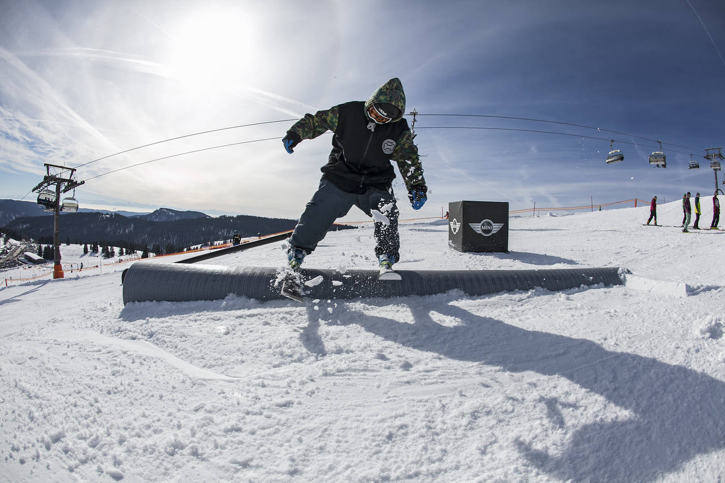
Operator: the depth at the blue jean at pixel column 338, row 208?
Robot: About 3.16 metres from the camera.
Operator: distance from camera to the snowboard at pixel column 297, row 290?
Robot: Around 2.71 metres.
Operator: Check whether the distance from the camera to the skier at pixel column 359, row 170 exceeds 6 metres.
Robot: no
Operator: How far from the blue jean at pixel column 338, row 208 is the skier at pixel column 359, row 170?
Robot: That's roughly 0.35 metres.
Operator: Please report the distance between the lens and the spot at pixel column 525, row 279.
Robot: I'd estimate 2.95 metres.
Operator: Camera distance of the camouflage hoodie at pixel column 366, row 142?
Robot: 3.14 metres from the camera.
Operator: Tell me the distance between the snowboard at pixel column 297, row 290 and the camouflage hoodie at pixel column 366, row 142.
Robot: Roughly 1.30 metres in a straight line.
